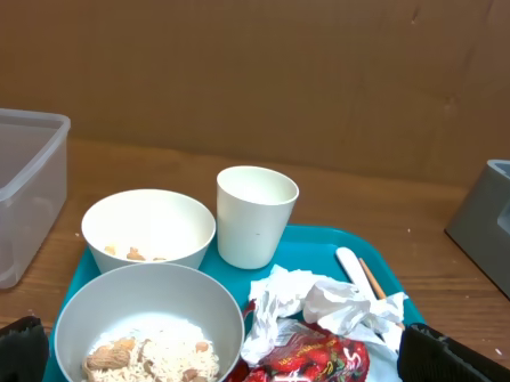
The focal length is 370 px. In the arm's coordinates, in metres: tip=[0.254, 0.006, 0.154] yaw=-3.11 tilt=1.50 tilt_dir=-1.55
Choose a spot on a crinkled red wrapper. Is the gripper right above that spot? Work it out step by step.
Crinkled red wrapper: at (313, 370)
Where the gripper would land: below the image
Offset right in the image ≈ 0.067 m
Offset up in the image ≈ 0.072 m
Image right, in the arm's axes = (cos(yaw), sin(yaw)) = (cos(-3.11), sin(-3.11)) = (-1.000, -0.032)
Image up, in the arm's axes = (-sin(yaw), cos(yaw)) = (0.032, -1.000)
Move = offset right * image right + offset up * image up = 0.067 * (-1.000, -0.032) + 0.072 * (0.032, -1.000) = (-0.065, -0.074) m
Goal = tip + move = (0.254, 0.006) + (-0.065, -0.074) = (0.189, -0.068) m
Length of the move = sqrt((-0.065)^2 + (-0.074)^2) = 0.098 m
Lined up (within 0.02 m)? 0.098 >= 0.02, so no
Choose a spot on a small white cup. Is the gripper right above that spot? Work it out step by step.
Small white cup: at (258, 192)
Where the gripper would land: below the image
Offset right in the image ≈ 0.050 m
Offset up in the image ≈ 0.271 m
Image right, in the arm's axes = (cos(yaw), sin(yaw)) = (cos(-3.11), sin(-3.11)) = (-1.000, -0.032)
Image up, in the arm's axes = (-sin(yaw), cos(yaw)) = (0.032, -1.000)
Move = offset right * image right + offset up * image up = 0.050 * (-1.000, -0.032) + 0.271 * (0.032, -1.000) = (-0.041, -0.273) m
Goal = tip + move = (0.254, 0.006) + (-0.041, -0.273) = (0.213, -0.267) m
Length of the move = sqrt((-0.041)^2 + (-0.273)^2) = 0.276 m
Lined up (within 0.02 m)? 0.276 >= 0.02, so no
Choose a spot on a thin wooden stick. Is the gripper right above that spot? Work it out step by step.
Thin wooden stick: at (369, 274)
Where the gripper would land: below the image
Offset right in the image ≈ 0.172 m
Offset up in the image ≈ 0.229 m
Image right, in the arm's axes = (cos(yaw), sin(yaw)) = (cos(-3.11), sin(-3.11)) = (-1.000, -0.032)
Image up, in the arm's axes = (-sin(yaw), cos(yaw)) = (0.032, -1.000)
Move = offset right * image right + offset up * image up = 0.172 * (-1.000, -0.032) + 0.229 * (0.032, -1.000) = (-0.165, -0.235) m
Goal = tip + move = (0.254, 0.006) + (-0.165, -0.235) = (0.089, -0.229) m
Length of the move = sqrt((-0.165)^2 + (-0.235)^2) = 0.287 m
Lined up (within 0.02 m)? 0.287 >= 0.02, so no
